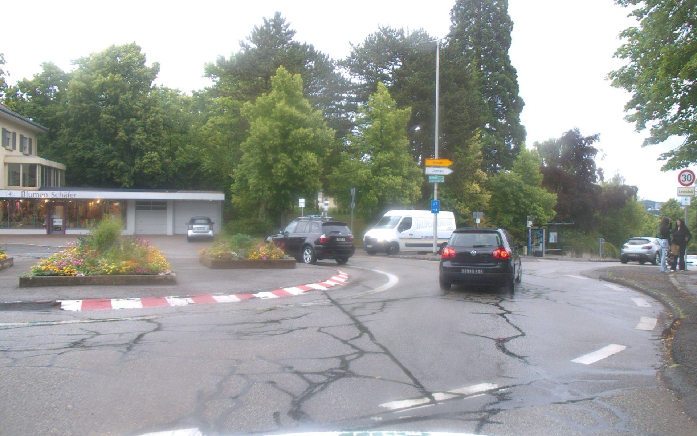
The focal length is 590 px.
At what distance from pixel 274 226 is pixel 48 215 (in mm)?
16334

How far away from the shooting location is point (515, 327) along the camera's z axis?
29.1ft

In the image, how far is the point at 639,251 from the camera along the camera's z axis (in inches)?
1222

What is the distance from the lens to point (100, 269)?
41.5ft

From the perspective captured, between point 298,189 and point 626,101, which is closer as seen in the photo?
point 626,101

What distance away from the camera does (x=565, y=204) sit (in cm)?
5487

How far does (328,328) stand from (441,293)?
199 inches

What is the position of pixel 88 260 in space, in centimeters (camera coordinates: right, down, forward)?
(-599, 98, 1320)

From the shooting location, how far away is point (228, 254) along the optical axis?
1725cm

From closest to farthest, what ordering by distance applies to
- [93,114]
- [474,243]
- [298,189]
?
1. [474,243]
2. [298,189]
3. [93,114]

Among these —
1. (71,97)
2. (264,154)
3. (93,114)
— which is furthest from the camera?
(93,114)

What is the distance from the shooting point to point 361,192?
41437 mm

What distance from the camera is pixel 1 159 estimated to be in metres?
46.6

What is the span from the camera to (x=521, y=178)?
51.3 meters

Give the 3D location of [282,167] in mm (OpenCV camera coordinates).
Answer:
(-4297, -2712, 35379)

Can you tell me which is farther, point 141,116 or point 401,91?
point 141,116

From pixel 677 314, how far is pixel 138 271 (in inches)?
418

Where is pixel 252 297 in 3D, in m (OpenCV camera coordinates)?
(-2.06, 1.61, 11.92)

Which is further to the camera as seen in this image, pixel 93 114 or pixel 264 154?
pixel 93 114

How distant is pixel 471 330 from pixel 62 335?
5.76 metres

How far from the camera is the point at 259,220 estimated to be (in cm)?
4168

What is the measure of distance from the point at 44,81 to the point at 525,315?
60.3m

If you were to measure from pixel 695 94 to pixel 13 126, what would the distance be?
51.0 meters
